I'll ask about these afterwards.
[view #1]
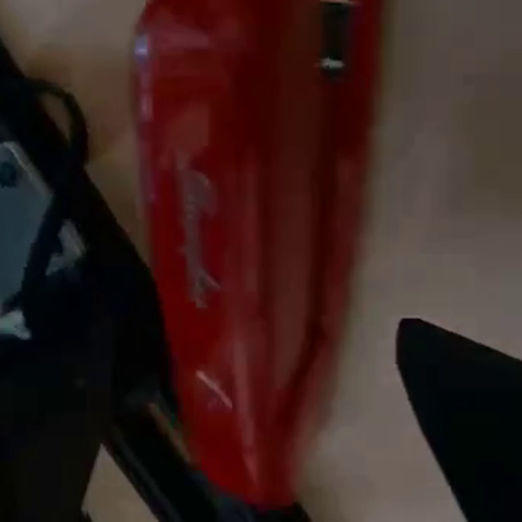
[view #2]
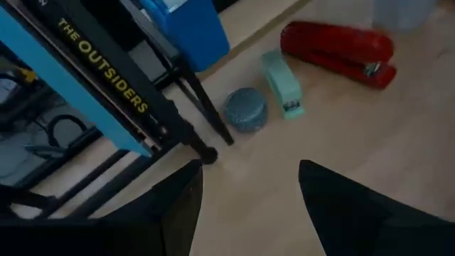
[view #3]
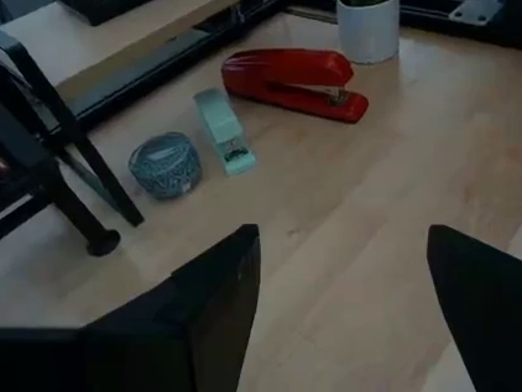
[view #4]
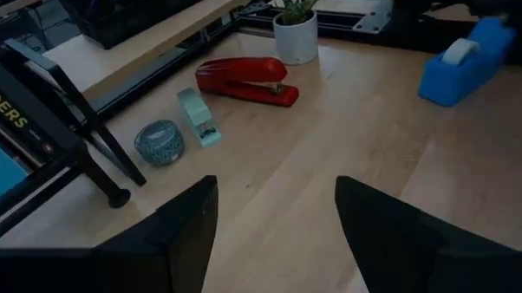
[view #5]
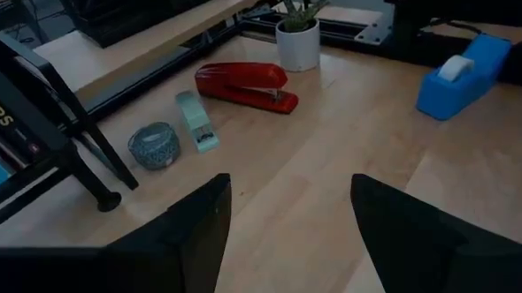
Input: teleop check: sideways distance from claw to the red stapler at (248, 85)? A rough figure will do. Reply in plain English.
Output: About 4 cm to the left, I think.
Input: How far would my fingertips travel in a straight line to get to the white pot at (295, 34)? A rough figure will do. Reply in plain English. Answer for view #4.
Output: Estimated at 40 cm.
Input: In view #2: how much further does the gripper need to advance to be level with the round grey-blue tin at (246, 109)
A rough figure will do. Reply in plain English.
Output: 22 cm.
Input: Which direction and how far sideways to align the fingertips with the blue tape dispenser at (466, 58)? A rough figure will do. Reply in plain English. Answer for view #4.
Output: For the blue tape dispenser at (466, 58): 24 cm to the right.
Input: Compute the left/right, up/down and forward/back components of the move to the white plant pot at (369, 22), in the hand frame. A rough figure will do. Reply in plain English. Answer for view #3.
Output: 6 cm to the right, 6 cm up and 40 cm forward in the hand's frame.
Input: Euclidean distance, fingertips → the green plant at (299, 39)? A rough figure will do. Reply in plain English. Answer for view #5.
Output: Approximately 40 cm.
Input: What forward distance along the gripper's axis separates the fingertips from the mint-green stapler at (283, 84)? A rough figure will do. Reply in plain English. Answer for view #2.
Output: 22 cm along the approach axis.
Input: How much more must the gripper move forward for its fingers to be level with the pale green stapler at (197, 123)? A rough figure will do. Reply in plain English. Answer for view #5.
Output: 27 cm along the approach axis.
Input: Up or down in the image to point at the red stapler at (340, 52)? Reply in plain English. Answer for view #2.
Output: That's a move up.
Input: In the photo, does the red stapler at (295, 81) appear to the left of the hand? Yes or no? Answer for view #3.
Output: Yes
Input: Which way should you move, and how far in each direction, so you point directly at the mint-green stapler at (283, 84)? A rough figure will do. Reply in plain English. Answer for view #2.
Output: You'd go 6 cm to the right and 1 cm up.
